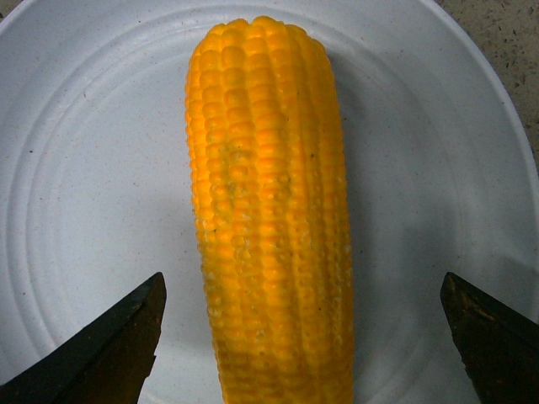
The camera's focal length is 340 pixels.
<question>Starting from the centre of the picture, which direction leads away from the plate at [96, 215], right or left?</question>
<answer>right</answer>
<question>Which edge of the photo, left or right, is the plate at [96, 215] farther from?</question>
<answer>right</answer>
